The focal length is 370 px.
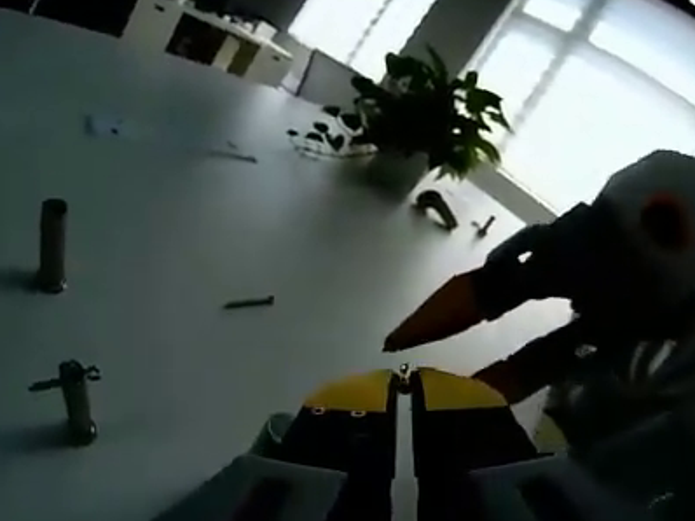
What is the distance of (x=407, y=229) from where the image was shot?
720 mm

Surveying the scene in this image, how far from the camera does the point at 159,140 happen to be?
0.461 meters

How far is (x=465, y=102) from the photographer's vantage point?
0.813m

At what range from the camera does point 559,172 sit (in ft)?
6.892

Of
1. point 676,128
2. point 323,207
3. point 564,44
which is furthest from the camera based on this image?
point 564,44

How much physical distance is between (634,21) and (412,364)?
2850 millimetres

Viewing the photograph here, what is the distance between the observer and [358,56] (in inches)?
122.80

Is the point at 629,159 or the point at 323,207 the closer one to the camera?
the point at 323,207

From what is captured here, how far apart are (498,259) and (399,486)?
18.5 centimetres

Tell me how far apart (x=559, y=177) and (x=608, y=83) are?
0.776 metres

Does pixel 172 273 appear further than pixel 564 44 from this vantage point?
No

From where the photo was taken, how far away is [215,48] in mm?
3089

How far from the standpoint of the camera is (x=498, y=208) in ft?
5.599

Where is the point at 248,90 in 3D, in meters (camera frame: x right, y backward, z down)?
(-0.308, -0.989, -0.492)

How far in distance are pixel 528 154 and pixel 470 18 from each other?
1.206 metres

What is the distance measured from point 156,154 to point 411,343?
1.390 ft

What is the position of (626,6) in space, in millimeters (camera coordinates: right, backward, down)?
(1957, -1589, -1772)

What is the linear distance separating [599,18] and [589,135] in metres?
0.942

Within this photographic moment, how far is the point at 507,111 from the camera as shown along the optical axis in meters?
2.280

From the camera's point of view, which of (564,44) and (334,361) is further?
(564,44)

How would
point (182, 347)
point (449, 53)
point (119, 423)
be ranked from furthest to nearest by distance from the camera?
point (449, 53) > point (182, 347) > point (119, 423)

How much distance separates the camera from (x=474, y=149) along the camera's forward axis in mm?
904

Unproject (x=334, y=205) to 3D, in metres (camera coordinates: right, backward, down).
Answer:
(-0.023, -0.625, -0.093)
